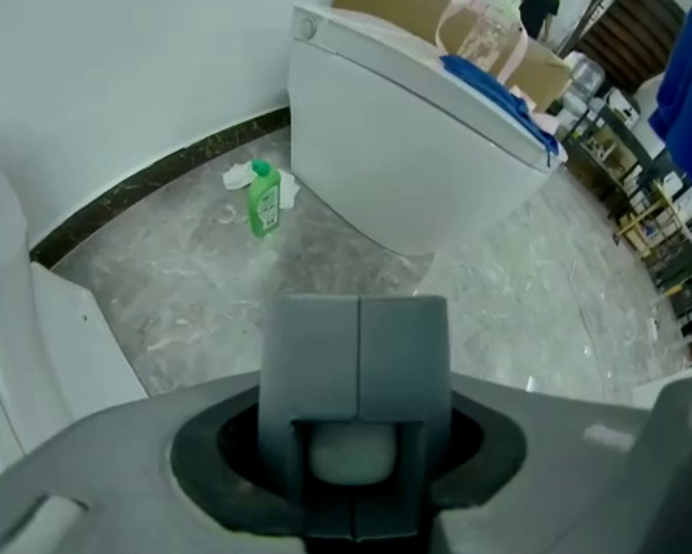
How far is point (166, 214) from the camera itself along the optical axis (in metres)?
0.576

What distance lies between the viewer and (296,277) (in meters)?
0.604

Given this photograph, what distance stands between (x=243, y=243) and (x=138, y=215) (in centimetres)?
35.4

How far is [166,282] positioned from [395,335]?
630 mm

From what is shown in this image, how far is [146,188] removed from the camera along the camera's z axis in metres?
0.557

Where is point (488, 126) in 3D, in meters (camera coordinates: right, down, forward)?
(0.241, -0.249, 0.307)

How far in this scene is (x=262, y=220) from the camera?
57.6 cm

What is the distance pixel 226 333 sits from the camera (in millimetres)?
500

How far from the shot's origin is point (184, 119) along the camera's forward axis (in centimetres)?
52.6

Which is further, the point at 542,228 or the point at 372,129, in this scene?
the point at 542,228

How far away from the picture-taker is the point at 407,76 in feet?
1.039

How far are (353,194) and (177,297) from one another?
0.527m

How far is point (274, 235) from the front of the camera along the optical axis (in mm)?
640

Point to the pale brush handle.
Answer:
(353, 454)

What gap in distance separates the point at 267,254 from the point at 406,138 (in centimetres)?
44.6

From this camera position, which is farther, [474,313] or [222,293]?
[474,313]

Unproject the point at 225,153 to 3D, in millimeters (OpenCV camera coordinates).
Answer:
(-447, -443, 732)
